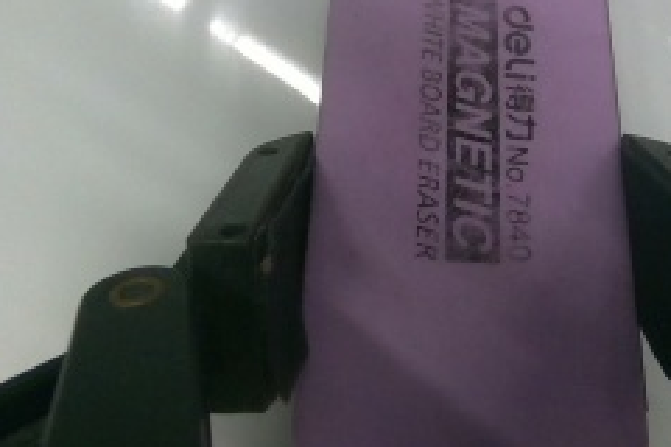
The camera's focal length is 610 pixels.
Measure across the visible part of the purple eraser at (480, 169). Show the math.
Actual span ≈ 4.2 cm
Endpoints: (317, 169), (619, 169)
Span in pixels = 619 − 317 = 302 px
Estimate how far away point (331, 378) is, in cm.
7.5
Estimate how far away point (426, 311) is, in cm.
7.8
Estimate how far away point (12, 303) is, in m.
0.107
